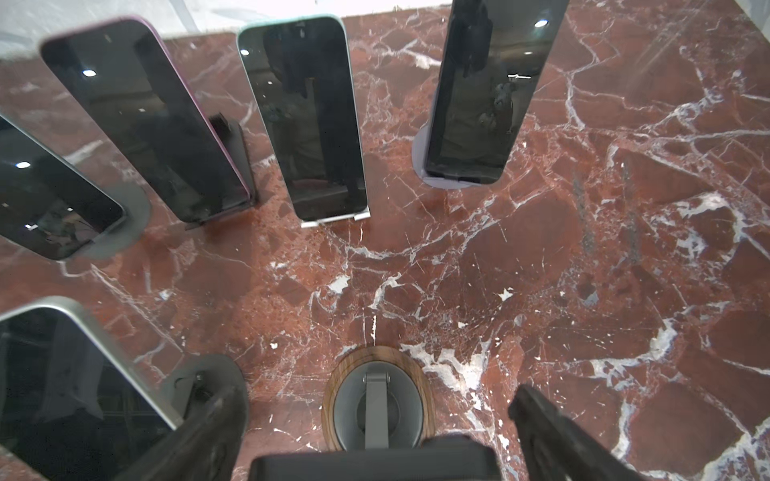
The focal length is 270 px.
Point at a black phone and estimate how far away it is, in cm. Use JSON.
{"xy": [295, 57], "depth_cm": 18.1}
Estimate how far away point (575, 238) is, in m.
0.269
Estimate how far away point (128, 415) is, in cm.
14.8
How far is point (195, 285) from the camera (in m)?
0.271
